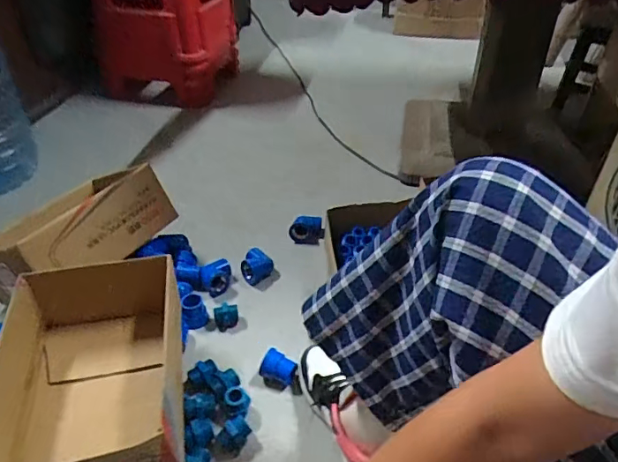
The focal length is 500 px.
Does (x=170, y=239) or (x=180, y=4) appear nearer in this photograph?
(x=170, y=239)

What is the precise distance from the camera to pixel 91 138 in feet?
4.554

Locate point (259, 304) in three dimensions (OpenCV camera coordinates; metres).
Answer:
(-0.097, 0.143, 0.964)

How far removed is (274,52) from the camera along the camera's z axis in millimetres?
2317

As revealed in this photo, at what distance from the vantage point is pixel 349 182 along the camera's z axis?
1333 millimetres

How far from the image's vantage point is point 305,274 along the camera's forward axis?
1.032m

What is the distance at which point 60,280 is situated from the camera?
74.6 centimetres

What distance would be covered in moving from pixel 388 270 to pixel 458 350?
0.128 metres

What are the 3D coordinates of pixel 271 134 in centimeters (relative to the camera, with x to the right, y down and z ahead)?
(-10.4, -26.9, 138.2)

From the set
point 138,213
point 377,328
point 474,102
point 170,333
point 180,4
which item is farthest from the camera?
point 180,4

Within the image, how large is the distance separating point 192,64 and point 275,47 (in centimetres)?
69.5

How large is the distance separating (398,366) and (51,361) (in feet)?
1.734

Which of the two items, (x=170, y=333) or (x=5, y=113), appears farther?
(x=5, y=113)

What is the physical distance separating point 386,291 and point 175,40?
1349 millimetres

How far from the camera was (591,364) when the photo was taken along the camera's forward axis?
10.22 inches

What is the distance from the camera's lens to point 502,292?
38.6cm

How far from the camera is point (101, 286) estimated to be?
77.4 cm

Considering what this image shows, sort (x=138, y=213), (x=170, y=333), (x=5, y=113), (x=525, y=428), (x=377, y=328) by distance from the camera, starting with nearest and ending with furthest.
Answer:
(x=525, y=428)
(x=377, y=328)
(x=170, y=333)
(x=138, y=213)
(x=5, y=113)

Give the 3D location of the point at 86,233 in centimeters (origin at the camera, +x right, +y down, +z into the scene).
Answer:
(-38.2, 0.4, 85.1)

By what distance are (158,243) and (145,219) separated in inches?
3.54

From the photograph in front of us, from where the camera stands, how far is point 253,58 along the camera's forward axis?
237.9cm

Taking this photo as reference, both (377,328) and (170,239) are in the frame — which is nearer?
(377,328)

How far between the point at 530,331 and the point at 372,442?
309 mm
